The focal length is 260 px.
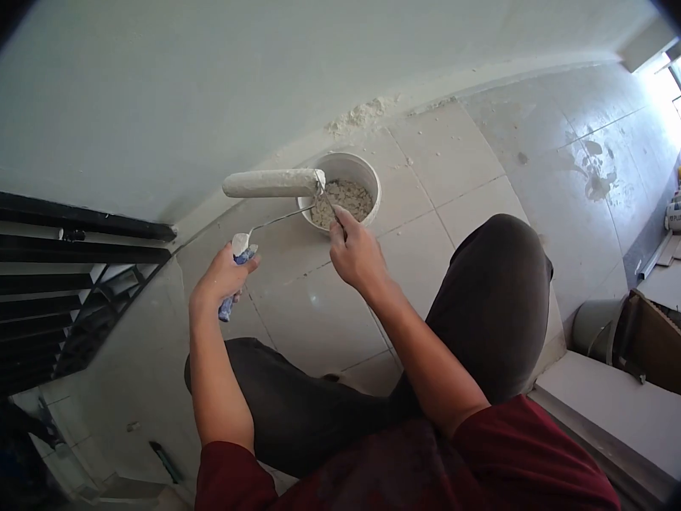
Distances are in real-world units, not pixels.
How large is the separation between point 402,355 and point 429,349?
0.046m

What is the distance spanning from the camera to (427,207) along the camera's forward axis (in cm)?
71.6

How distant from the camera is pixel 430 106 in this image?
2.400 ft

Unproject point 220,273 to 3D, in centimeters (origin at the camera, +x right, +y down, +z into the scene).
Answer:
(-18.5, 2.7, 37.5)

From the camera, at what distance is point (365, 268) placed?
0.358 metres

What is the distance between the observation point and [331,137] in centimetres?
70.8

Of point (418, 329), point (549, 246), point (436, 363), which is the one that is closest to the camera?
point (436, 363)

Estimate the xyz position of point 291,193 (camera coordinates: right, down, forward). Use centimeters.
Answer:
(-9.5, -12.0, 49.3)

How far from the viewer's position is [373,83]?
2.262 ft

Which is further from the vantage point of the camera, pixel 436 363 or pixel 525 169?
pixel 525 169

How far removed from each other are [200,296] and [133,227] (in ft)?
1.464

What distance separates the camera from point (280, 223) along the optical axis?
72.0 centimetres

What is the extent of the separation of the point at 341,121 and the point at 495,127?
56.3 cm

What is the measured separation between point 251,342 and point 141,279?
0.533 metres

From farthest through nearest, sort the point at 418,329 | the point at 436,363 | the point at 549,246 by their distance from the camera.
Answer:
the point at 549,246, the point at 418,329, the point at 436,363

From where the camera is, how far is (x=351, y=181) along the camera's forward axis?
2.373 feet

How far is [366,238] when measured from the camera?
1.229 ft

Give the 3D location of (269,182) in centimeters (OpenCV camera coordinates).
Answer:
(-14.0, -14.5, 49.4)

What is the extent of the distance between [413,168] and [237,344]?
65.0 centimetres

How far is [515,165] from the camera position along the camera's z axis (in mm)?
739

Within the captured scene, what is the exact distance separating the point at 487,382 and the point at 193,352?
42.2cm

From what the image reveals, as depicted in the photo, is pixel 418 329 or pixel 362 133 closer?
pixel 418 329
